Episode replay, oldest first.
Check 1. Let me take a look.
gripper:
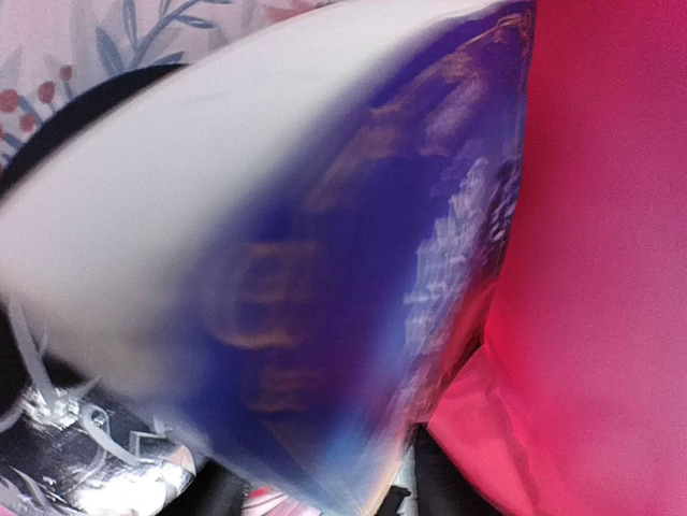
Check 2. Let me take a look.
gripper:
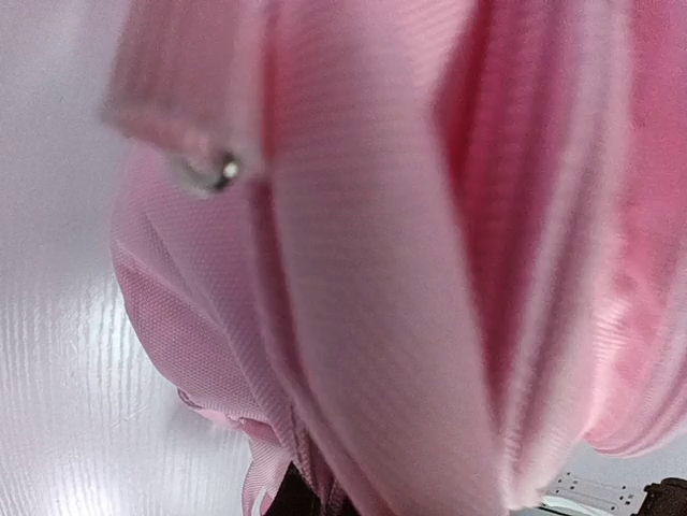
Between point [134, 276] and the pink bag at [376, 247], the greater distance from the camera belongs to point [134, 276].
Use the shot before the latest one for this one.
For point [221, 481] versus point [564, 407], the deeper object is point [564, 407].
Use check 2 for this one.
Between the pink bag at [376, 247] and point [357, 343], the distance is 0.017 m.
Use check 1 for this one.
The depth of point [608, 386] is 0.134 m.
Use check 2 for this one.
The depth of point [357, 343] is 0.063 m.
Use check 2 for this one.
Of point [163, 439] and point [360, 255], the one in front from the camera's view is point [360, 255].
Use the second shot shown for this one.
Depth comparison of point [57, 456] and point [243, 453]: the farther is point [243, 453].
